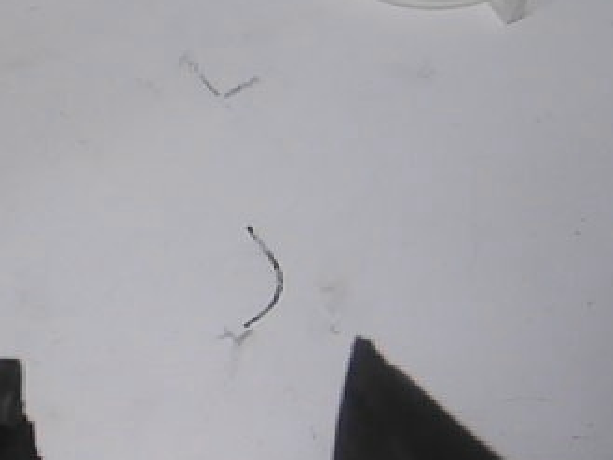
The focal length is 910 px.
- Estimate the distance between the camera and pixel (x=313, y=295).
[a] 13.9in
[b] 6.5in
[c] 20.4in
[d] 9.5in
- a
- How far away from the viewer does pixel (x=88, y=21) sit?
[a] 46.9in
[b] 27.1in
[c] 15.6in
- c
- Quick one: depth of pixel (x=587, y=222)?
[a] 14.8in
[b] 22.8in
- a
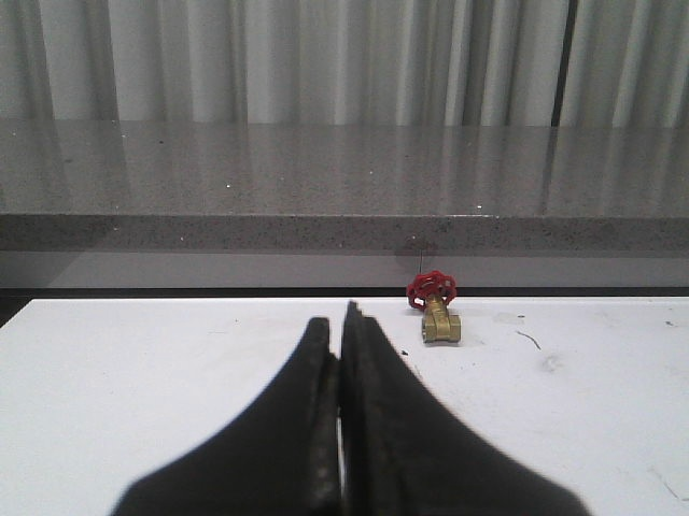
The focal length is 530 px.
- Estimate the distance between the camera and pixel (x=141, y=25).
[a] 68.1in
[b] 43.0in
- b
- How far away from the viewer does pixel (x=198, y=453) sit?
[a] 1.3in
[b] 0.7in
[c] 5.3in
[d] 2.6in
- d
- Quick one: depth of pixel (x=320, y=31)?
[a] 11.4in
[b] 22.6in
[c] 44.9in
[d] 89.2in
- c
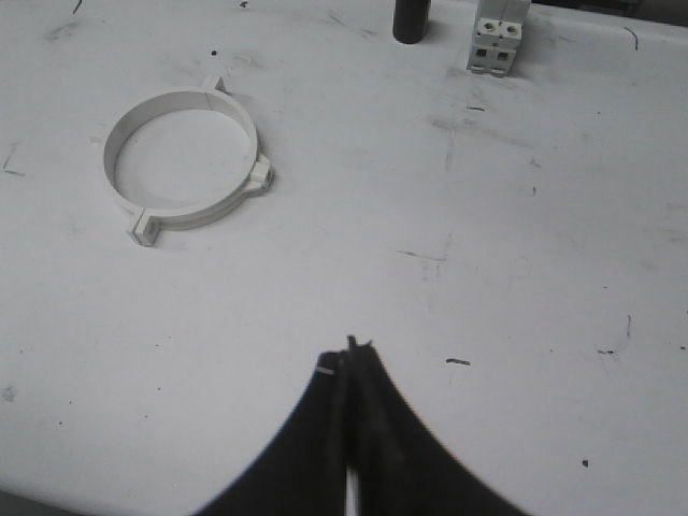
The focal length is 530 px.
- Estimate the distance between the camera and pixel (x=639, y=32).
[a] 39.8in
[b] 18.9in
[c] 9.0in
- b
- How far away from the viewer does pixel (x=539, y=194) sit?
[a] 31.3in
[b] 16.0in
- b
- Quick one: depth of pixel (x=525, y=38)?
[a] 18.8in
[b] 41.4in
- a
